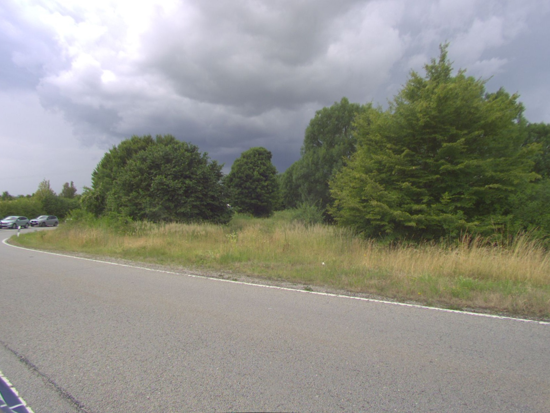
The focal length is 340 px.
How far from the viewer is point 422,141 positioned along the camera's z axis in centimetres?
1169

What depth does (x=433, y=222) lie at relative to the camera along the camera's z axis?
1147 cm

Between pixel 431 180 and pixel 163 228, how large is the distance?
542 inches

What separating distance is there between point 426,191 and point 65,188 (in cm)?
7378

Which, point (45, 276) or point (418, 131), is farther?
point (418, 131)

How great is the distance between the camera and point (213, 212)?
25.6 m

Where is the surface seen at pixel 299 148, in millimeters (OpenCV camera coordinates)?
(1808, -4252, 25964)

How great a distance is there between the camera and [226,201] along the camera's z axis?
25153 millimetres

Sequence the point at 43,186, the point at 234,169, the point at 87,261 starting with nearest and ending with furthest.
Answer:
the point at 87,261
the point at 234,169
the point at 43,186

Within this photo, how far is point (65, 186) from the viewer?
68046mm

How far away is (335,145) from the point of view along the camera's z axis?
79.4ft

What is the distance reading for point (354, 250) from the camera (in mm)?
11389

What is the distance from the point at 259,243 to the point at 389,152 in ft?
21.2

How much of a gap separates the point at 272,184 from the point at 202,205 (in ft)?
80.4

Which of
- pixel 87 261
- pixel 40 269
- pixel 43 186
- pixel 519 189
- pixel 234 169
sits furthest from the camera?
pixel 43 186

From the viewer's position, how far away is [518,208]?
36.8 feet

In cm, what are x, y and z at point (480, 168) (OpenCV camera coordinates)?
(681, -123, 1170)

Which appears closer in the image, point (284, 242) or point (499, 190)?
point (499, 190)

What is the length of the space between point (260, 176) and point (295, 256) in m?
39.3

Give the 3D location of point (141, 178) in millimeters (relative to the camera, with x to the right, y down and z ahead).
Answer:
(-8954, -1803, 22512)

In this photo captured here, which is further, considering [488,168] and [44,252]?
[44,252]

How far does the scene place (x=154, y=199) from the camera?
74.4 ft

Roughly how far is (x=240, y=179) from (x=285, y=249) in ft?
120
